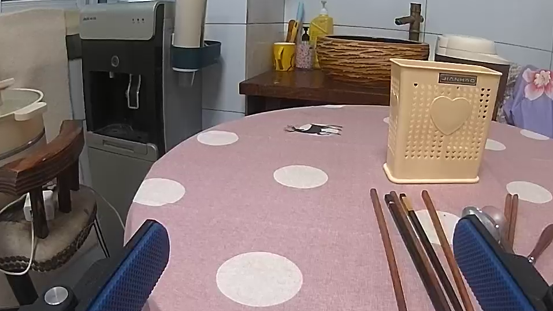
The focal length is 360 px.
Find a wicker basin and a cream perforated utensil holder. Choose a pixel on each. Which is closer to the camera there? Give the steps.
Wicker basin: pixel (349, 58), depth: about 105.6 cm
Cream perforated utensil holder: pixel (442, 105), depth: about 42.2 cm
Compare the depths: 42.2 < 105.6
Closer: cream perforated utensil holder
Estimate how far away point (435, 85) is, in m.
0.41
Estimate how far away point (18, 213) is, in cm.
43.1
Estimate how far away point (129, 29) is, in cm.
88.3
